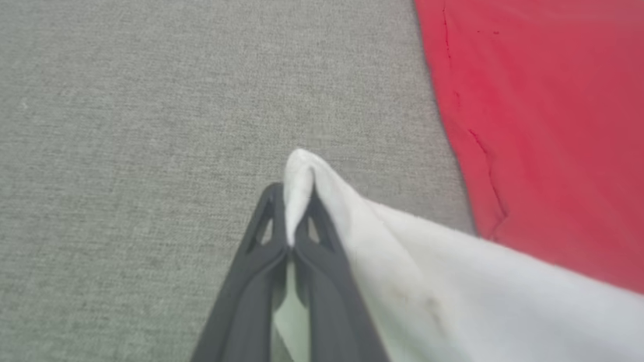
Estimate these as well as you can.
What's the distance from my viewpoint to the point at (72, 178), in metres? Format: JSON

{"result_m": 0.147}

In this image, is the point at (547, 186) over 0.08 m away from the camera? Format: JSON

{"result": true}

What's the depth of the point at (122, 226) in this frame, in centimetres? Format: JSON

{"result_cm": 13.8}

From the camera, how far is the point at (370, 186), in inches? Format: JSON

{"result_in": 6.3}

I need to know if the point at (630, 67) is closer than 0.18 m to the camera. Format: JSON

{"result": false}

